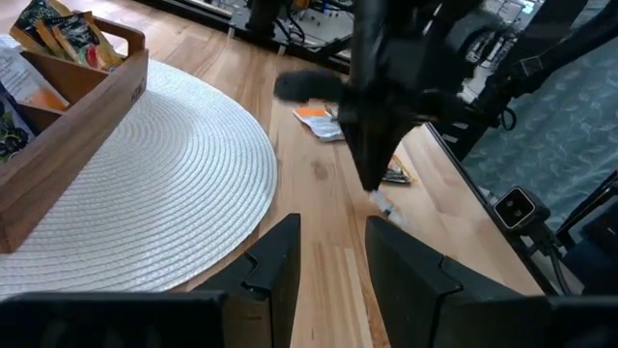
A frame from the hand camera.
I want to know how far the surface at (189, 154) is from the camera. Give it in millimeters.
309 mm.
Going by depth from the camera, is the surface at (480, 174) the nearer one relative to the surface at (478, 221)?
No.
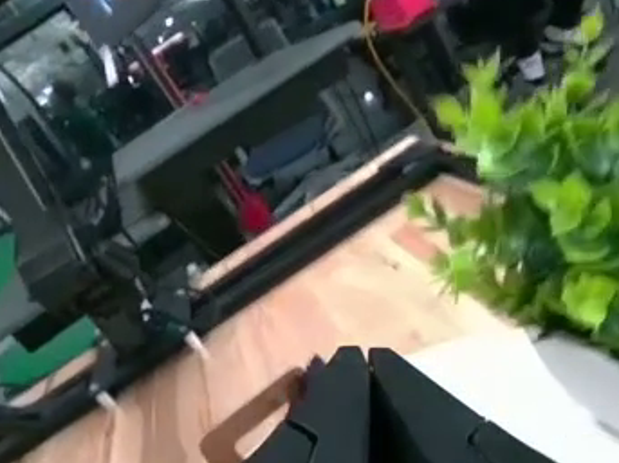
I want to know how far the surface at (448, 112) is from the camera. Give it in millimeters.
176 mm.
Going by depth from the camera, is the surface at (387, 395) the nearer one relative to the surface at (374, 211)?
Yes.
